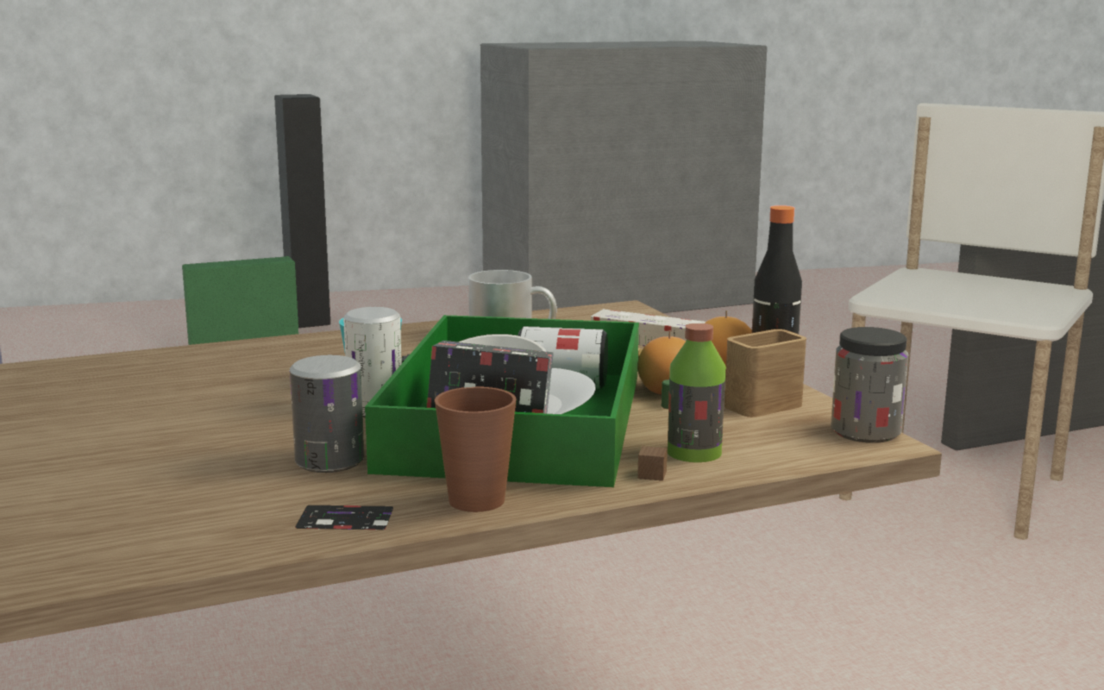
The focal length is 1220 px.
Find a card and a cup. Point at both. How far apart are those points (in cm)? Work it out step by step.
Card: pixel (345, 517), depth ≈ 117.4 cm
Cup: pixel (475, 445), depth ≈ 116.3 cm
Gap across the image ≈ 14.4 cm
Depth gap = 117.4 − 116.3 = 1.1 cm
Distance = √(gap across the image² + depth gap²) = √(14.4² + 1.1²) = 14.4 cm
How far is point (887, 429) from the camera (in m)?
1.371
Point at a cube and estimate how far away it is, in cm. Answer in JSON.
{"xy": [652, 463], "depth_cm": 126.6}
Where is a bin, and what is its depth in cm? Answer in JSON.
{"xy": [764, 373], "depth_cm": 145.2}
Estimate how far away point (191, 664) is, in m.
2.060
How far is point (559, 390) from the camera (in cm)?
144.8
